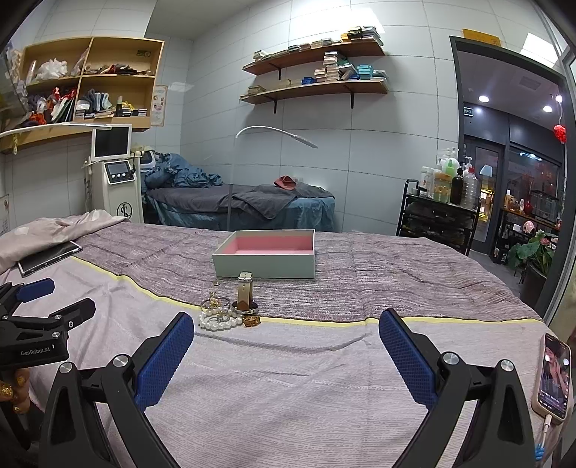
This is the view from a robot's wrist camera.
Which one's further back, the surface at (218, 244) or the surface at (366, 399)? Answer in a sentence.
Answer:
My answer is the surface at (218, 244).
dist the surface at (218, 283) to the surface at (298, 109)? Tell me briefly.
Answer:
Roughly 1.62 metres.
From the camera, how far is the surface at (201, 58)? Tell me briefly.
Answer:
Maybe 2.17 metres.
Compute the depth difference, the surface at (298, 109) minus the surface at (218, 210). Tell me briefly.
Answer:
Approximately 0.39 metres.
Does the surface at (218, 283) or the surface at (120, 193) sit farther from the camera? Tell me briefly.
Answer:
The surface at (120, 193), by depth.
